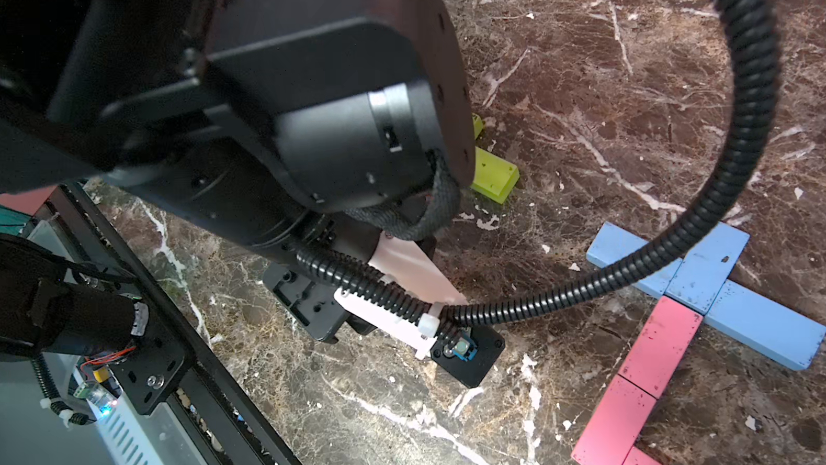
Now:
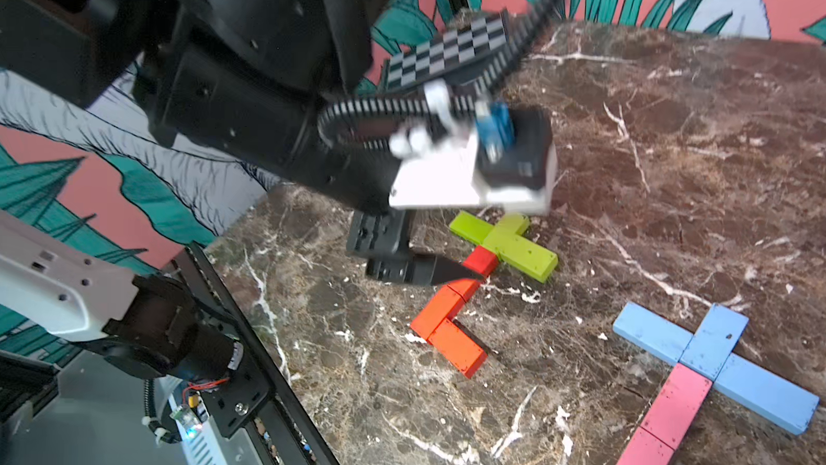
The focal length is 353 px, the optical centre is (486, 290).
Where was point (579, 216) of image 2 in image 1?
[544, 113]
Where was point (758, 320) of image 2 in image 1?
[759, 235]
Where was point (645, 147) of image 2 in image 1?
[628, 11]
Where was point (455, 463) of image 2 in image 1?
[409, 426]
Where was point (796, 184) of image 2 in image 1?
[816, 52]
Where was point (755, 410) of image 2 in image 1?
[750, 345]
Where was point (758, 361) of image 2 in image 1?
[756, 286]
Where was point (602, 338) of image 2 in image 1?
[574, 269]
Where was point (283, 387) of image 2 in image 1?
[204, 351]
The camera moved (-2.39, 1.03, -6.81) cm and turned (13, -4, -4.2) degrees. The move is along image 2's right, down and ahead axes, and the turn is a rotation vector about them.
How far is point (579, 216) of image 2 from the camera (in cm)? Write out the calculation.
Same point in image 1: (544, 113)
Lens distortion: small, but non-square pixels can throw off triangulation
Depth ≈ 41.7 cm
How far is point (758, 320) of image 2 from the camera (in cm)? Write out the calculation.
Same point in image 1: (759, 235)
Lens distortion: small
With the camera's turn undone = (759, 235) rotated by (-13, 4, 4.2) degrees = (800, 337)
Shift in x = 800 - 758 = 42 px
Pixels from centre = 800 - 486 = 314 px
Depth = (focal length · move right - pixels from centre · move ahead) / shift = (353 · (-2.39) - 314 · (-6.81)) / 42 = (-843.67 - (-2138.34)) / 42 = 1294.67 / 42 = 30.8 cm
